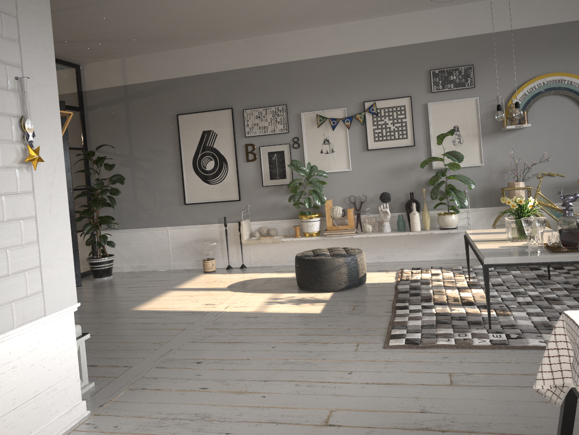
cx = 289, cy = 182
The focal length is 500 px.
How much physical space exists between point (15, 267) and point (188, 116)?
4711 millimetres

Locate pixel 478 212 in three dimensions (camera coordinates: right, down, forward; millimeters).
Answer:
(2236, 348, 5931)

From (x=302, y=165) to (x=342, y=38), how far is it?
5.52 ft

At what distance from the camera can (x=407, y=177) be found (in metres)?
6.12

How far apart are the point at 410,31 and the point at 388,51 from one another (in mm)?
347

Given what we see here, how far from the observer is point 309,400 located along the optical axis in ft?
8.55

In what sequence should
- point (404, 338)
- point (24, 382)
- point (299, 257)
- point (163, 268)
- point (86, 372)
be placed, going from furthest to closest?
point (163, 268)
point (299, 257)
point (404, 338)
point (86, 372)
point (24, 382)

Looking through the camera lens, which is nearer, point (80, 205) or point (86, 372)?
point (86, 372)

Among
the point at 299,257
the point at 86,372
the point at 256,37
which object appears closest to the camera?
the point at 86,372

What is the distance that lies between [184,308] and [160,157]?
2.82 meters

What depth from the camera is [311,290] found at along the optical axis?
4.93 metres

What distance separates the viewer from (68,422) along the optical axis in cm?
253

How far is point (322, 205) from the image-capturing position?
21.0 feet

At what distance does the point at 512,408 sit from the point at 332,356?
1141 mm

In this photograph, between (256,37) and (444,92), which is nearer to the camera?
(444,92)

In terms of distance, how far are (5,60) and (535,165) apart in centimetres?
541

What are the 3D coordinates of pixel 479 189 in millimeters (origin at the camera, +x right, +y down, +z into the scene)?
(2251, 73, 5918)

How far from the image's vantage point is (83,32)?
572 centimetres

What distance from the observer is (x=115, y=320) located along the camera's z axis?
4.49m

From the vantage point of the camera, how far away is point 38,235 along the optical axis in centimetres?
241

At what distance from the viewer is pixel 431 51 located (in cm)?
600

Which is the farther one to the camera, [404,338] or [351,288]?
[351,288]

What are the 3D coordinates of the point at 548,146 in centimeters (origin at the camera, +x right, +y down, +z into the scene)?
(296, -42, 572)
